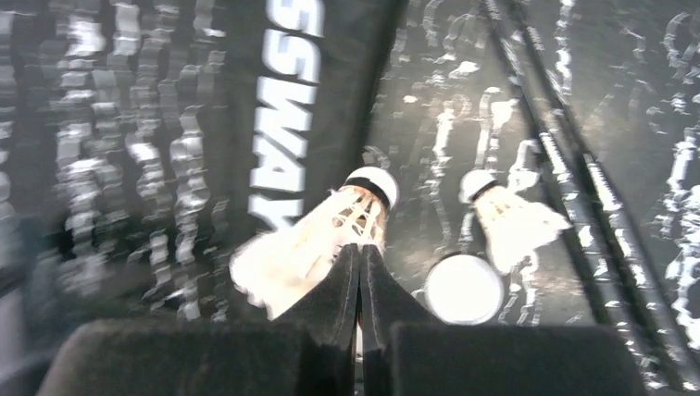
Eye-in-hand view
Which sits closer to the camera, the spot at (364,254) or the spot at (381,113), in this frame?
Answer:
The spot at (364,254)
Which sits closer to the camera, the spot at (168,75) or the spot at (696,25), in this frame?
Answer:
The spot at (696,25)
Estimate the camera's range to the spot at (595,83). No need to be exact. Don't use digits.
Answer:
Three hundred nineteen millimetres
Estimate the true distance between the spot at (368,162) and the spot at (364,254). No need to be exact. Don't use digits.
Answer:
Two hundred fifty millimetres
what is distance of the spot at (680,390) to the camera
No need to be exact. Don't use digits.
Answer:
Three hundred twenty-one millimetres
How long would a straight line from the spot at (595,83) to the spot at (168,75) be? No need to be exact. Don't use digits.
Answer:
Four hundred seven millimetres
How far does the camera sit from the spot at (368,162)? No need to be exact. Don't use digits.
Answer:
Three hundred seventy-five millimetres
